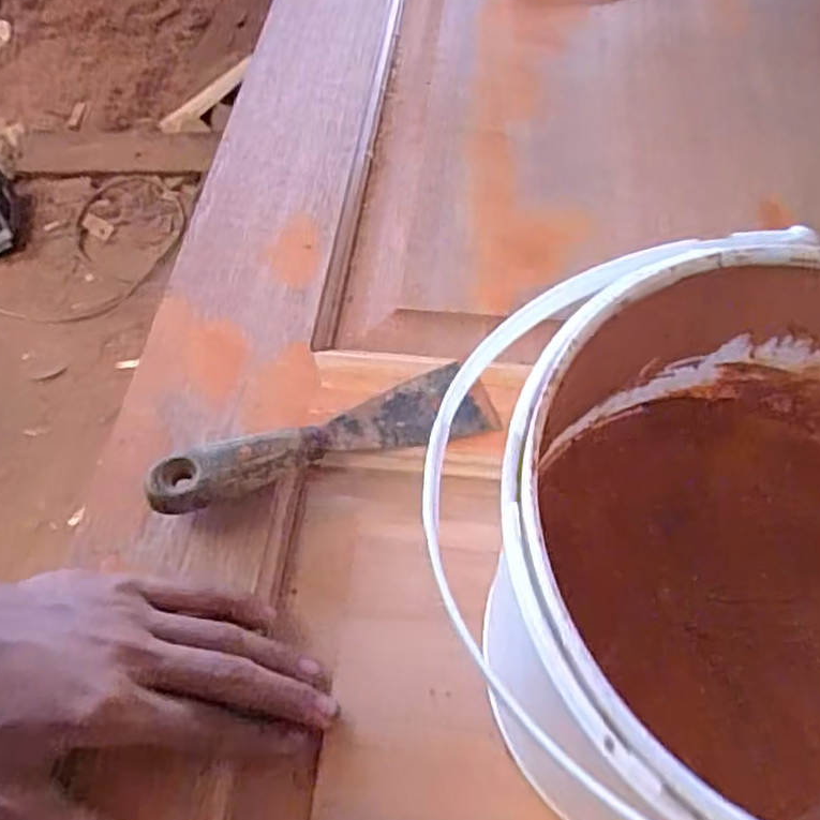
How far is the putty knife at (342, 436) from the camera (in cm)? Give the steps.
Edges: (145, 485), (485, 393)
True size across the line of sight ≈ 18.8 cm
Size in the image = √((485 − 145)² + (485 − 393)²) = 352 px
Focal length ≈ 760 px
Depth = focal length × true size / size in the image = 760 × 18.8 / 352 = 40.6 cm
